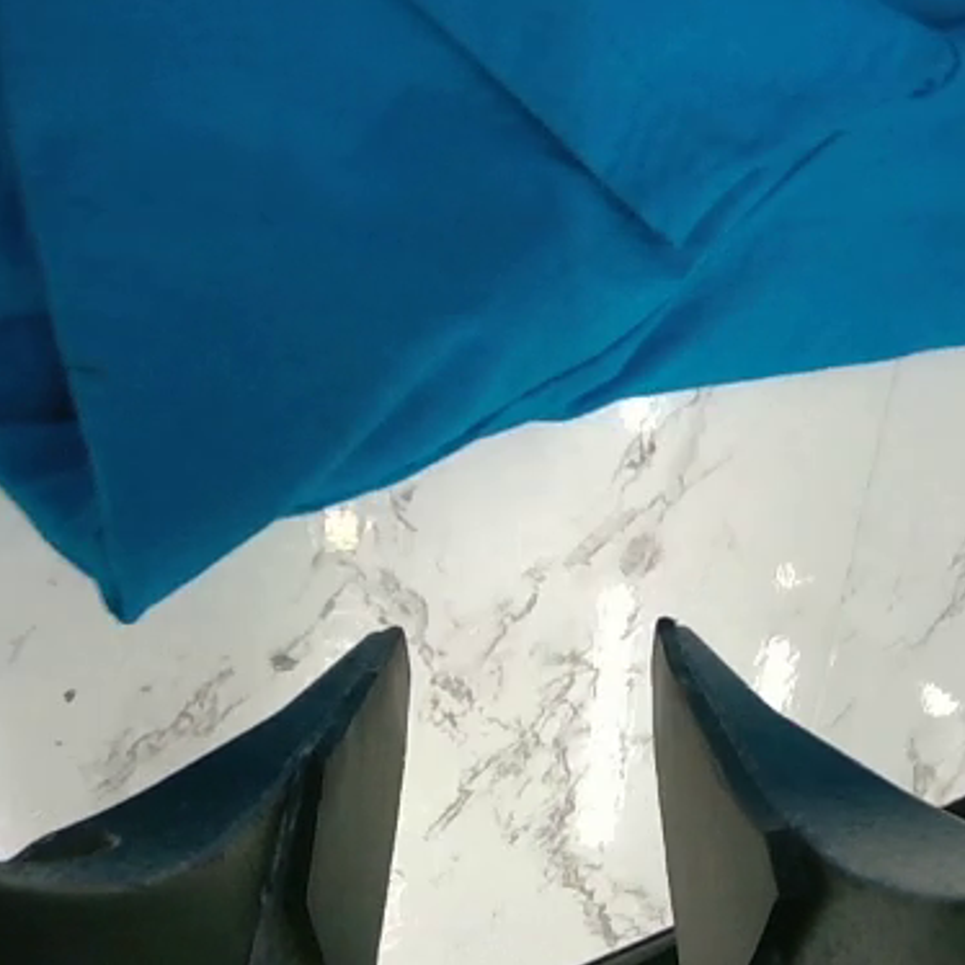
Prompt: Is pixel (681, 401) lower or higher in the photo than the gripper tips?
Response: higher

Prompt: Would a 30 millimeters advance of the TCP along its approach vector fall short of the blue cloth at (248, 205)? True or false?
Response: true

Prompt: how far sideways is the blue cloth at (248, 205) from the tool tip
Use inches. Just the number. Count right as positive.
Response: -1.8

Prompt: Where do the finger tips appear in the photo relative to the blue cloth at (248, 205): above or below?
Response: below

